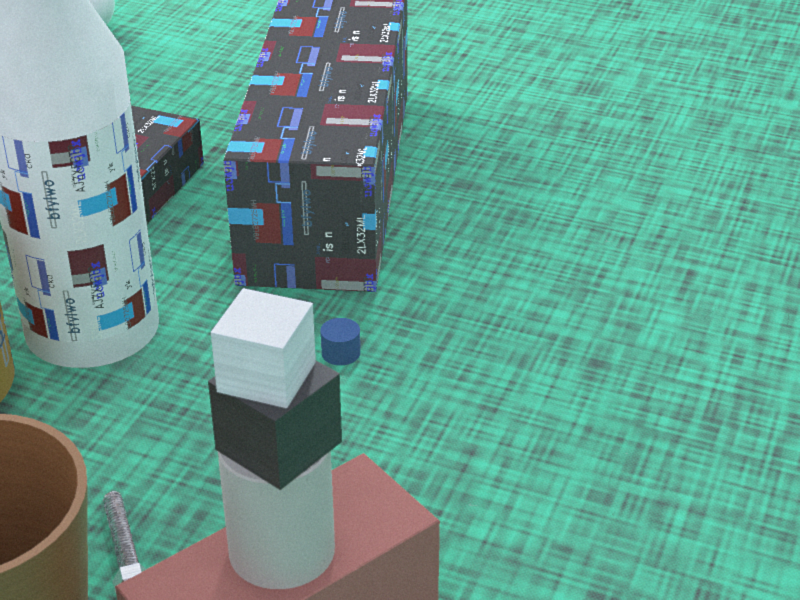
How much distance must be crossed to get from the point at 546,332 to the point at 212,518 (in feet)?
0.616

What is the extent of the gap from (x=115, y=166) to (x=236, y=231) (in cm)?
9.2

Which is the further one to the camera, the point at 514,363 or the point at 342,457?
the point at 514,363

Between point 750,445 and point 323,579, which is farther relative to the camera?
point 750,445

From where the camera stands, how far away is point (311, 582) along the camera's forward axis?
491 millimetres

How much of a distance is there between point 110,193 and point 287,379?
205 millimetres

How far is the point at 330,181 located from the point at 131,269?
99mm

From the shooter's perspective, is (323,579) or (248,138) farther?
(248,138)

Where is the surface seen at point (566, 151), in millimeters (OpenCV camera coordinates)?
(93, -83, 802)

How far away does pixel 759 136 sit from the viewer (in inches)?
32.08

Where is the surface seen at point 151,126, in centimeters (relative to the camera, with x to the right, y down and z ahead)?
(-13.3, -9.3, 76.8)

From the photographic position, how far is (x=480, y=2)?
0.956 meters

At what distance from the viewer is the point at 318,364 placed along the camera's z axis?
45.8cm

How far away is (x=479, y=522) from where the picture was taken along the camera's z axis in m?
0.574

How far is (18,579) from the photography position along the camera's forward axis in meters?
0.438

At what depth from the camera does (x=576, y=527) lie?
57.1 centimetres

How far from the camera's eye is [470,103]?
2.777ft

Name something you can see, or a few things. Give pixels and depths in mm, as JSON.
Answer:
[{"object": "cap", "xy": [340, 341], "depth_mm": 644}]
